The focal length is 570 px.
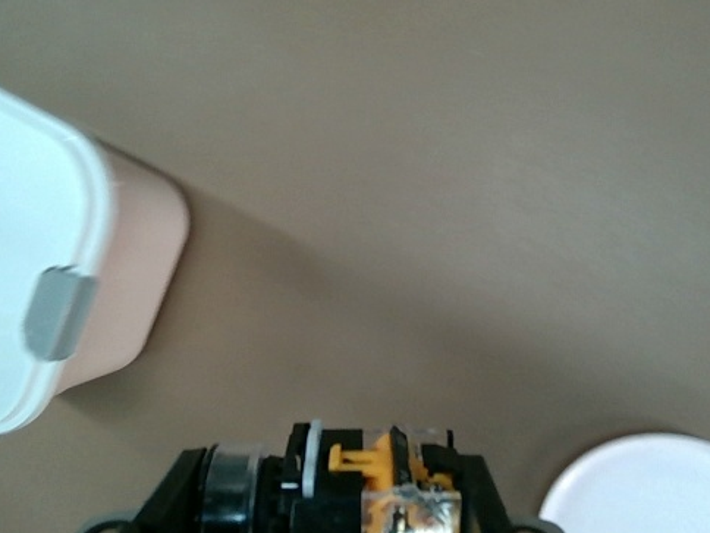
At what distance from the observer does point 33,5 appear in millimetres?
612

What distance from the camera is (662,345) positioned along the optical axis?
41.8 cm

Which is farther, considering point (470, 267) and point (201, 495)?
point (470, 267)

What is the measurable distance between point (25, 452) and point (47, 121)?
1.318 feet

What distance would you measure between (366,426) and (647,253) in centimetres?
26.8

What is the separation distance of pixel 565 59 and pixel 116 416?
1.721 feet

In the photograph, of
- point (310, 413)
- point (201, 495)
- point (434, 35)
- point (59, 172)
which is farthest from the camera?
point (310, 413)

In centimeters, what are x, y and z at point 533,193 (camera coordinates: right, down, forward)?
(14.2, -5.8, 44.9)

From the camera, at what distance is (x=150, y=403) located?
55.6 cm

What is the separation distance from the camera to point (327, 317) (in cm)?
50.2

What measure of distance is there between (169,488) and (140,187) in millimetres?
347

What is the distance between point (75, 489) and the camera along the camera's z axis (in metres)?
0.58

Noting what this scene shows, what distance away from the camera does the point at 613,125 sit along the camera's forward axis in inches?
16.93

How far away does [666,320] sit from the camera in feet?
1.37

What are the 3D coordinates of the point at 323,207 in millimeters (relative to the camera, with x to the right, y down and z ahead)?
(-27, -52, 504)

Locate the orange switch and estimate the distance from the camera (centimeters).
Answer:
(361,520), 13.1 centimeters

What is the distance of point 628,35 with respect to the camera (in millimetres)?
426

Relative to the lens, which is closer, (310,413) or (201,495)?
(201,495)
